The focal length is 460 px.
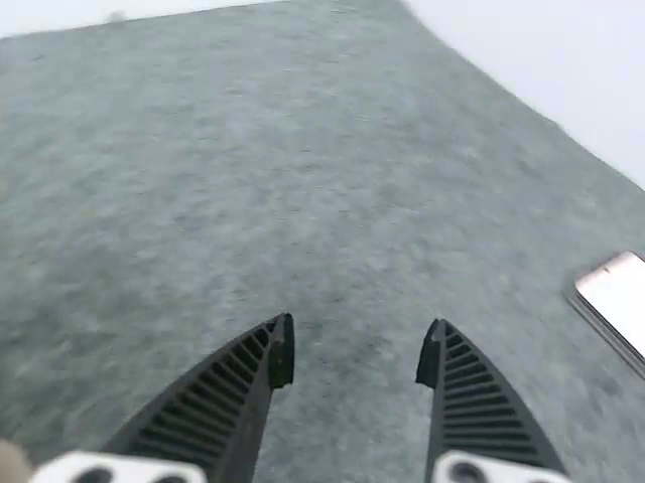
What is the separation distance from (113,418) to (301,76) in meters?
0.304

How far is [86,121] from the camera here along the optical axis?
1.150ft

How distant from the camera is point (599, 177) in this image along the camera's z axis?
1.180 ft

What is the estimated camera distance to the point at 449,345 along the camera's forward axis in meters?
0.117

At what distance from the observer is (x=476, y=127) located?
37.6 cm

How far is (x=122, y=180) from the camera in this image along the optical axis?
31.6 cm

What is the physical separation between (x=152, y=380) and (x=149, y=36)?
0.329 meters

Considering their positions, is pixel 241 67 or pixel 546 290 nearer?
pixel 546 290

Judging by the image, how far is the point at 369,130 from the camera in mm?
364

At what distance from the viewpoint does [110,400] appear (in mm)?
229

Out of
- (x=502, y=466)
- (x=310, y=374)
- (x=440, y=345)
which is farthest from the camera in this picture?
(x=310, y=374)

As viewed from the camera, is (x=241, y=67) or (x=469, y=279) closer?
(x=469, y=279)

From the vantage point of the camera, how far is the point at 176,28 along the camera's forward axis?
43.6 cm

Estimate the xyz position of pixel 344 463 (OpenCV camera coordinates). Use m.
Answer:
(0.012, 0.105, 0.218)

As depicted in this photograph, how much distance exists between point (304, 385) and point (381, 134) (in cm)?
21.0

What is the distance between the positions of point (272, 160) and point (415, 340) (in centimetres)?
16.6

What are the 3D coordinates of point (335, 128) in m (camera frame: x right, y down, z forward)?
(0.014, -0.090, 0.363)

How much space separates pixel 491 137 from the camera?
370mm

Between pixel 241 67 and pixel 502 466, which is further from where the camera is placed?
pixel 241 67

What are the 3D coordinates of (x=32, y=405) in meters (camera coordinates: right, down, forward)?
(-0.140, 0.080, 0.225)

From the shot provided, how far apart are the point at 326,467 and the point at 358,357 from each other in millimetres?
57

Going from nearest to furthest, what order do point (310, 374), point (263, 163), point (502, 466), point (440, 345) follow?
1. point (502, 466)
2. point (440, 345)
3. point (310, 374)
4. point (263, 163)

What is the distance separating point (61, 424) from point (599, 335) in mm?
298
